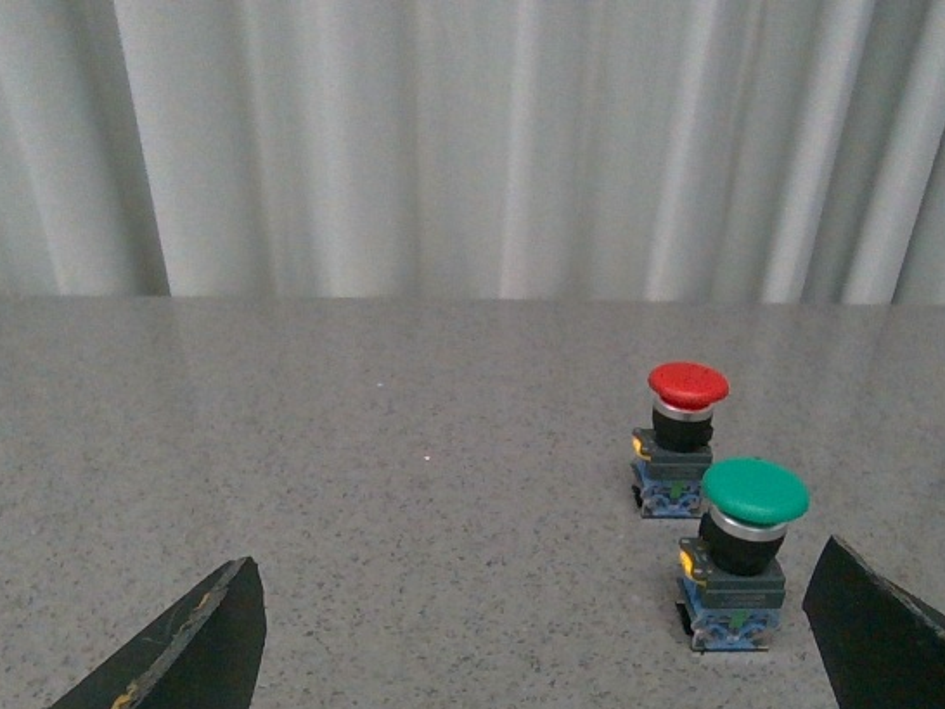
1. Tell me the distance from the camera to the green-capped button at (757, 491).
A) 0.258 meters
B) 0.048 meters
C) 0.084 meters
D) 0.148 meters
A
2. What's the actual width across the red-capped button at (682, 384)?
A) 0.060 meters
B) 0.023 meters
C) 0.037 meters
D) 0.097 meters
C
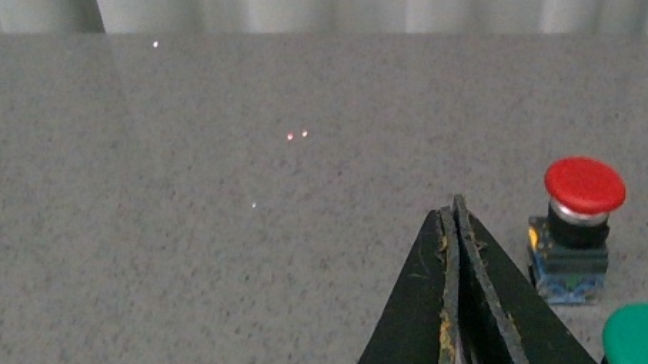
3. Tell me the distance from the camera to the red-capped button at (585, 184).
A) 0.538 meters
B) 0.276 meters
B
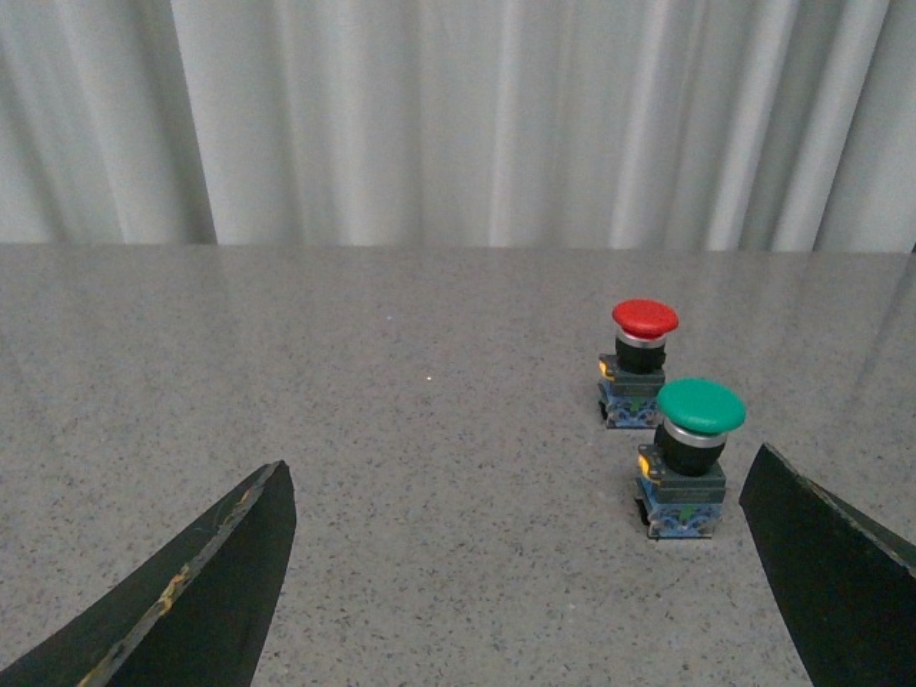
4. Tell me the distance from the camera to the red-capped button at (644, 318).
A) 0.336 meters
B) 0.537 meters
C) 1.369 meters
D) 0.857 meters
A
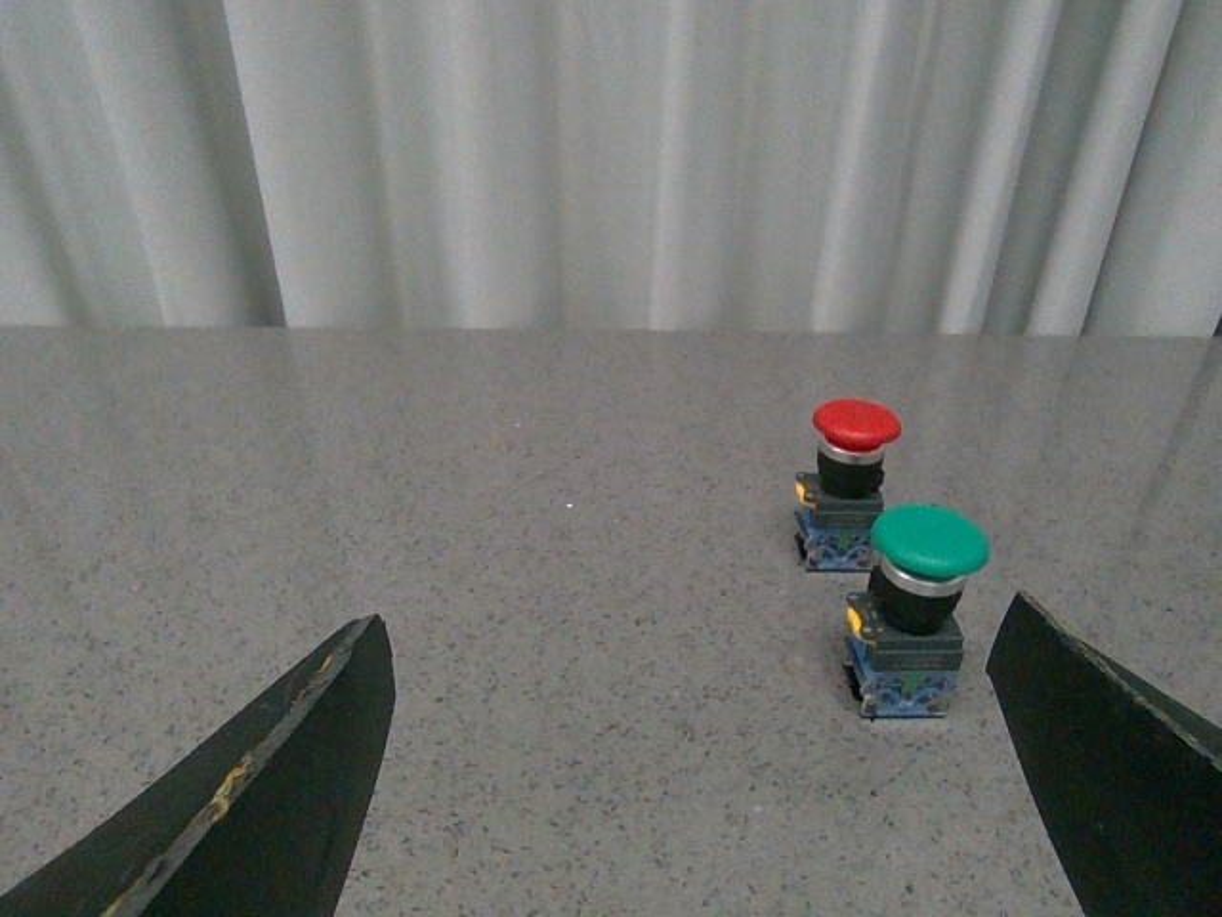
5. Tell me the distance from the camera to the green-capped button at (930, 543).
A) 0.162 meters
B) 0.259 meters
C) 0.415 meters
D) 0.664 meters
B
